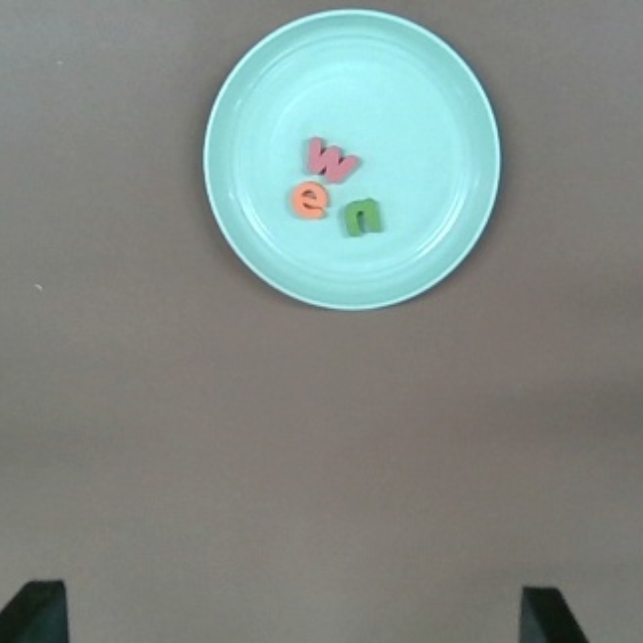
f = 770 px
Do the fingers need to come up or go down in the wrist cam's view to aim at the green plate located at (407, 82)?
1. up
2. down
1

How much left-right adjustment before the fingers are lined up with the green plate?
1. right by 5.2 cm
2. left by 5.2 cm
1

How deep is the green plate relative to the fingertips, in the gripper's pointing direction?
1. 37.6 cm
2. 81.1 cm
1

